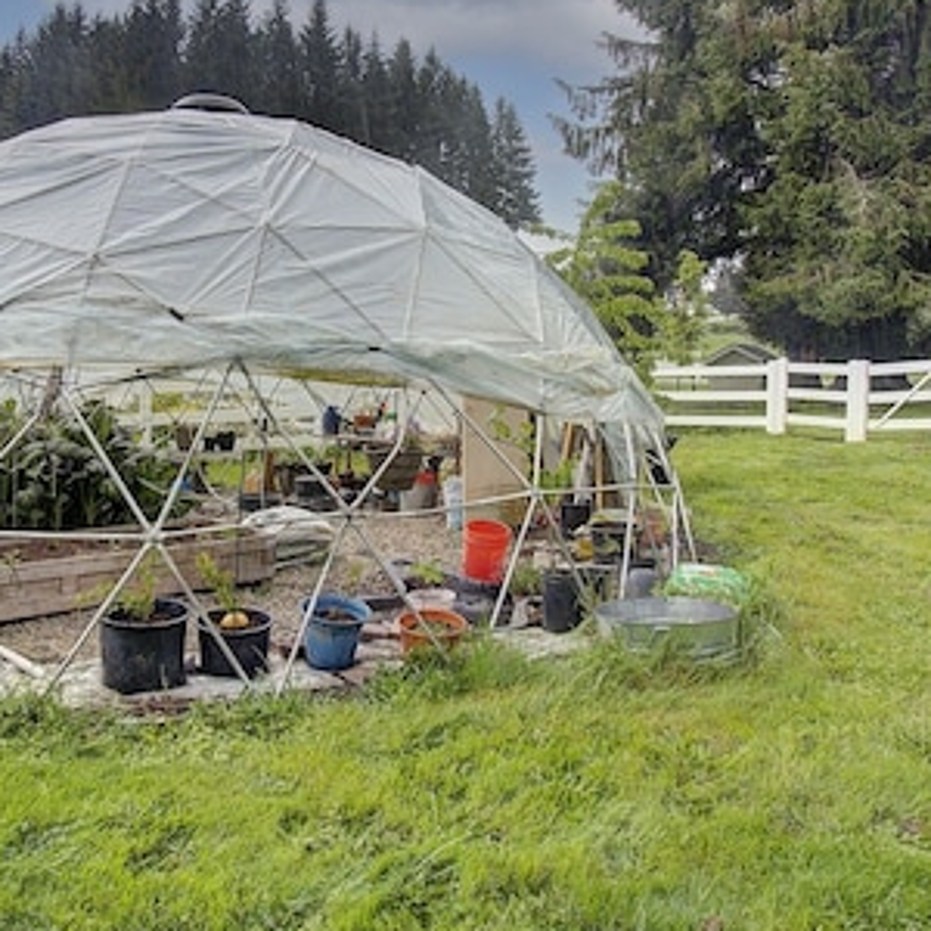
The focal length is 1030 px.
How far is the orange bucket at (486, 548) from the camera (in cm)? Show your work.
Opposite edges: (486, 519), (486, 585)
Physical size ≈ 41.4 cm
Apparent size = 585 − 519 = 66 px
Depth = focal length × physical size / apparent size = 1030 × 41.4 / 66 = 646.1 cm
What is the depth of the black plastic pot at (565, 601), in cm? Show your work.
Opposite edges: (562, 568), (562, 633)
Physical size ≈ 35.4 cm
Apparent size = 633 − 568 = 65 px
Depth = focal length × physical size / apparent size = 1030 × 35.4 / 65 = 561.0 cm
